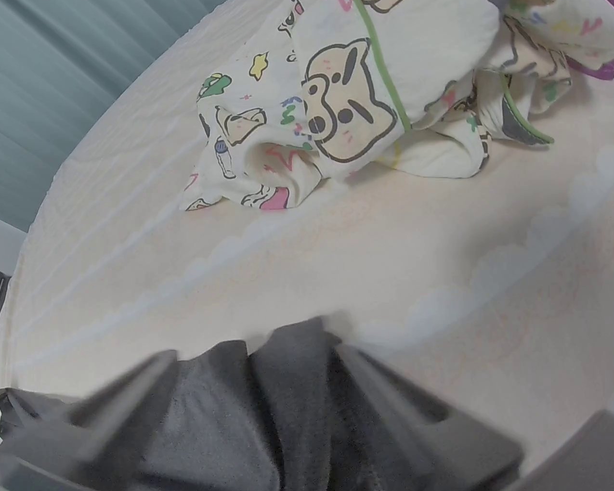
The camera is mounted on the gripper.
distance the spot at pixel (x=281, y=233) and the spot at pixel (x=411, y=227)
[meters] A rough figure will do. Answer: ~0.07 m
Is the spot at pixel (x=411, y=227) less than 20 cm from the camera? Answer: yes
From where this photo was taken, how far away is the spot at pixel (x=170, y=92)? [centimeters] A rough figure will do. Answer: ~36 cm
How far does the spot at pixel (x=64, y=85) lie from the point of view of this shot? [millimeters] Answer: ~784 mm
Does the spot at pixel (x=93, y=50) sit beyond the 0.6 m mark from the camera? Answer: yes
